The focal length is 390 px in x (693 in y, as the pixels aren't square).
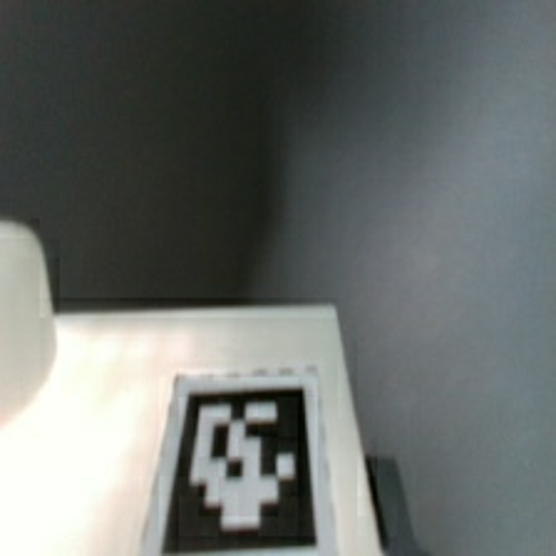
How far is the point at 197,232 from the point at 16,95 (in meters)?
0.048

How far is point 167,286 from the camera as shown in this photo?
11.4 centimetres

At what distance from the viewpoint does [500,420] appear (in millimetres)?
130

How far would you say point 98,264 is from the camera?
0.111m

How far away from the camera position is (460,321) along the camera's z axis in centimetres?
12.0

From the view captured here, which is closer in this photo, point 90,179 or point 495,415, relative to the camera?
point 90,179

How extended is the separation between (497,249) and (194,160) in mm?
88

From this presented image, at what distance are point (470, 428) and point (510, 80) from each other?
64 millimetres

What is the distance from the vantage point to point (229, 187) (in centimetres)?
10.7

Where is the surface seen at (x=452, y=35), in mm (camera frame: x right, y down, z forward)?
(43, -34, 99)

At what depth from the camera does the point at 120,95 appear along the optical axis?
0.100 meters

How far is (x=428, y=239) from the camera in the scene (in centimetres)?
11.3

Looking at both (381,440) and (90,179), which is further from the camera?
(381,440)

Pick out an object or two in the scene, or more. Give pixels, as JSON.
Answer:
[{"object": "box", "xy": [150, 398]}]

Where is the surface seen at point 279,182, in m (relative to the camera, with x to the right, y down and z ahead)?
(-0.001, -0.014, 0.107)

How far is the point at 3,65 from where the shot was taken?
0.097m

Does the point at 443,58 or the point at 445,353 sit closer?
the point at 443,58
